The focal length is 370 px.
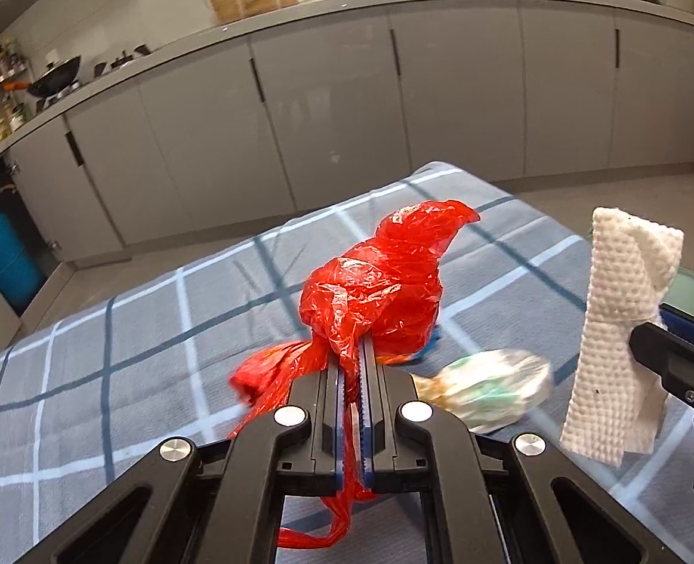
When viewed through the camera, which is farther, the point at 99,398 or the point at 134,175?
the point at 134,175

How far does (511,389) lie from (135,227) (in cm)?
155.1

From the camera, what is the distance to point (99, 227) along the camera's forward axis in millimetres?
1344

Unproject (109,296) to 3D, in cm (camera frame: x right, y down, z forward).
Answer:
(-99.3, 8.2, 131.6)

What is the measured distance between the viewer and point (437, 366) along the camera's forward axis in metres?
0.267

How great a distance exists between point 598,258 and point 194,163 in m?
1.300

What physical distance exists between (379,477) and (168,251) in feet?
5.248

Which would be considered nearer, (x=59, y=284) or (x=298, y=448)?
(x=298, y=448)

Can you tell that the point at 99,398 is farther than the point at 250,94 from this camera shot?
No

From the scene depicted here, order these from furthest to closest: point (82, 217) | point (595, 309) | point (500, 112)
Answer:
1. point (82, 217)
2. point (500, 112)
3. point (595, 309)

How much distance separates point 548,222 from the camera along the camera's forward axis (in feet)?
1.192

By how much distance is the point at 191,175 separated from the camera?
1.208 m

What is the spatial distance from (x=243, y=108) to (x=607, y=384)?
119.0cm

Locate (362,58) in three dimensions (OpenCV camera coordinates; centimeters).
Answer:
(4.7, -66.1, 95.0)

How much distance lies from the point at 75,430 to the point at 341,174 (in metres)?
1.112

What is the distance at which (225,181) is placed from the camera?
1.230m

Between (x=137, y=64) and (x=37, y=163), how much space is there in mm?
710

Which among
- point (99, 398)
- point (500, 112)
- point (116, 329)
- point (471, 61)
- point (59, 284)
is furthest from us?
point (59, 284)

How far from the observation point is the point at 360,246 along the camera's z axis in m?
0.144

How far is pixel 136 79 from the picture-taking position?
95.3 centimetres

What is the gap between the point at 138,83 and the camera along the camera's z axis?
96.5 centimetres

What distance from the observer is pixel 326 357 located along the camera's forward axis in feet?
0.358

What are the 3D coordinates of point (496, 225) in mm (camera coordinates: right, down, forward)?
(163, -60, 377)
